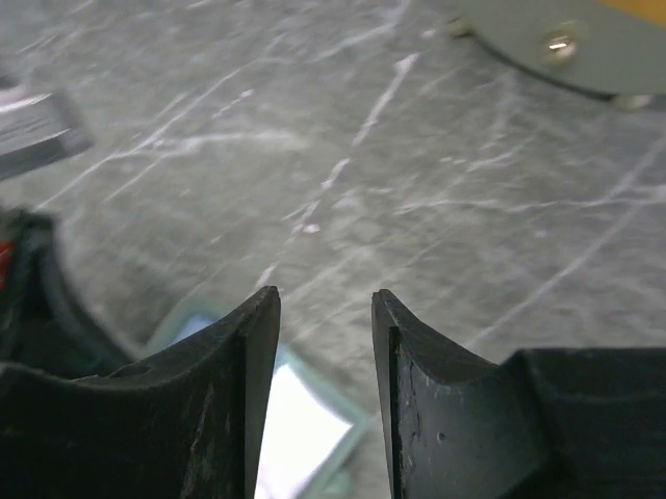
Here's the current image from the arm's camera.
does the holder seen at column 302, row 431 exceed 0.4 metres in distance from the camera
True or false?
False.
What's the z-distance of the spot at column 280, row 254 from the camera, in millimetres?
Approximately 314 millimetres.
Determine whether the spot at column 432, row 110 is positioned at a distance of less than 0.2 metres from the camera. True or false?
False.
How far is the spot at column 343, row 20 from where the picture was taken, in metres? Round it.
Approximately 0.35 metres.
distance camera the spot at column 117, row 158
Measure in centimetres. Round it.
Approximately 33 centimetres.
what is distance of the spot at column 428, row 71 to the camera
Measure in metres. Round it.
Approximately 0.35 metres.
